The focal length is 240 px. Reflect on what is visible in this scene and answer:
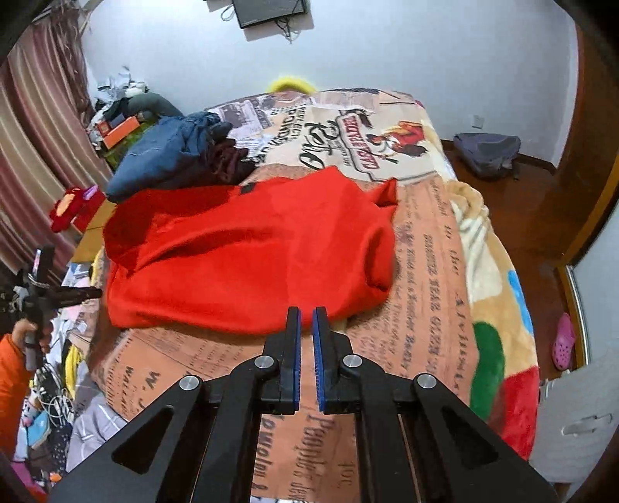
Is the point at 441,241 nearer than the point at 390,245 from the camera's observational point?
No

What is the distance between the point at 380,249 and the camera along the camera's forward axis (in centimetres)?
22.2

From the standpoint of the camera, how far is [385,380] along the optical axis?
2.57 inches

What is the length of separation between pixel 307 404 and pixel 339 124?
2.087 ft

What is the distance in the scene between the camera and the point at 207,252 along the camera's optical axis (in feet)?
1.021

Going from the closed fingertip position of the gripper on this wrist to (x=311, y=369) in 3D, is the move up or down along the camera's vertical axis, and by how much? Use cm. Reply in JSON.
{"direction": "down", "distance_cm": 6.2}

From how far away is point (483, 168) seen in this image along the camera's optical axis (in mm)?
996

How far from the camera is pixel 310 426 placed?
15.6cm

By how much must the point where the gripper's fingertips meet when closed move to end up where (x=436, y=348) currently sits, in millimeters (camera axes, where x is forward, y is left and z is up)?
(39, -112, -42)

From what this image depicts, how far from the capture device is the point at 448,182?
34.7 centimetres

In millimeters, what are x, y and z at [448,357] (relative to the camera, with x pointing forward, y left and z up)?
(160, -123, -85)

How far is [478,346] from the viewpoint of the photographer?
179 mm

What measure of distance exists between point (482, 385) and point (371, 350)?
0.125 metres

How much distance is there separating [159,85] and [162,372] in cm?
194.9

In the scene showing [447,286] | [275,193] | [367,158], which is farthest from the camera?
[367,158]

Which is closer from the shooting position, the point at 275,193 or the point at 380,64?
the point at 275,193

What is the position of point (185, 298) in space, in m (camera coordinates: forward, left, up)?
(0.267, 0.146, -0.053)

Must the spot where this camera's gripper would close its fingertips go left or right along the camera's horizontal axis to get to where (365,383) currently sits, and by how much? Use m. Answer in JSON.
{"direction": "right", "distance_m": 0.019}

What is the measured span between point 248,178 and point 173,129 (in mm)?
222

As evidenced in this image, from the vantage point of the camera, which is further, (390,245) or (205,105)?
(205,105)

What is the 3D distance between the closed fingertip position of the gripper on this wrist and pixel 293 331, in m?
0.034

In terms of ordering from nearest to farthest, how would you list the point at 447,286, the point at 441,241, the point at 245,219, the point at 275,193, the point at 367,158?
the point at 447,286 → the point at 441,241 → the point at 245,219 → the point at 275,193 → the point at 367,158

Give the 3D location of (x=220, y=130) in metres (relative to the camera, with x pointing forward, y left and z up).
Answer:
(0.405, 0.163, 0.249)

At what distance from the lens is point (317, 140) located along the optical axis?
1.774 feet

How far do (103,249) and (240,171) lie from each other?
1.332ft

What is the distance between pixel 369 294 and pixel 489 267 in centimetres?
19.6

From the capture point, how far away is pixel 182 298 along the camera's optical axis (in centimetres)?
26.9
